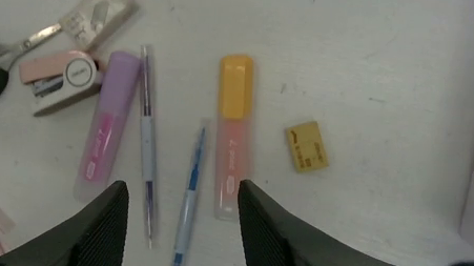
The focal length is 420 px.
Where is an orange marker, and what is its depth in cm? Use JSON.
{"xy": [231, 137], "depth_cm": 29.0}
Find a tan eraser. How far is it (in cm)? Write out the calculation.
Pixel: (305, 144)
Edges: (300, 124), (312, 169)
Span in the image = √((312 − 300)² + (169 − 124)²) = 47 px
Physical span ≈ 3.1 cm
Distance from the camera = focal length × physical span / span in the image = 420 × 3.1 / 47 = 27.7 cm
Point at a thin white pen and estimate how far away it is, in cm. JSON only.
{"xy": [148, 141], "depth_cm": 31.0}
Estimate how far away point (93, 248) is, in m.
0.095
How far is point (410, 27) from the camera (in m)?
0.277
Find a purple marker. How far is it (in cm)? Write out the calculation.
Pixel: (107, 120)
Edges: (92, 122), (123, 132)
Span in the image = √((123 − 92)² + (132 − 122)²) = 33 px
Physical span ≈ 2.4 cm
Distance from the camera = focal length × physical span / span in the image = 420 × 2.4 / 33 = 30.5 cm
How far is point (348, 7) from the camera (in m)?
0.284
